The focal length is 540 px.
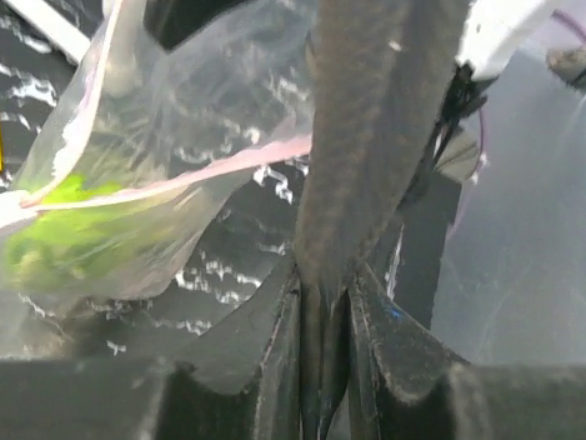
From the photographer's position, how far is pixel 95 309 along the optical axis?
1.572 feet

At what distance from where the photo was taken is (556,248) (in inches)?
26.53

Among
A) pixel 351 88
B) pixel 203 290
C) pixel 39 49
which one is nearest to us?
pixel 351 88

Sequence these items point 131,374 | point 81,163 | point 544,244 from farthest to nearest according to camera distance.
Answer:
point 544,244, point 81,163, point 131,374

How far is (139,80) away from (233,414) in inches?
8.61

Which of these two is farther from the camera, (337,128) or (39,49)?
(39,49)

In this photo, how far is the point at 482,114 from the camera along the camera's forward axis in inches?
28.81

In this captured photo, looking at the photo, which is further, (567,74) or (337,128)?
(567,74)

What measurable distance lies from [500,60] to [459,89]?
0.05 metres

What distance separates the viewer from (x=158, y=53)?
0.24m

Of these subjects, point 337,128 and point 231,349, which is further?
point 337,128

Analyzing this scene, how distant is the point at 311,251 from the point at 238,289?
41.7 cm

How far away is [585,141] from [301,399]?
2.675 ft

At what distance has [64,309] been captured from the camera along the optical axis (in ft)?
1.55

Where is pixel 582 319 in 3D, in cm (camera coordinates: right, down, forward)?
(35.6, 12.2, 63.9)

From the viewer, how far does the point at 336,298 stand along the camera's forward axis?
11.6 cm

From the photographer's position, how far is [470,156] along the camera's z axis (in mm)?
686

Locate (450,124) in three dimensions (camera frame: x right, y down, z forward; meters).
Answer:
(0.176, -0.106, 0.587)

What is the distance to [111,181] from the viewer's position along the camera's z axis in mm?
257

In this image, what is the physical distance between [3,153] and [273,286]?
481 mm

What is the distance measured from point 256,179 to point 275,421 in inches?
20.18

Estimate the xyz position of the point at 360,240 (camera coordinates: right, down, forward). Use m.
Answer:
(0.015, 0.004, 0.116)

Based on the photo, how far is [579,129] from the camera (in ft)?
2.59
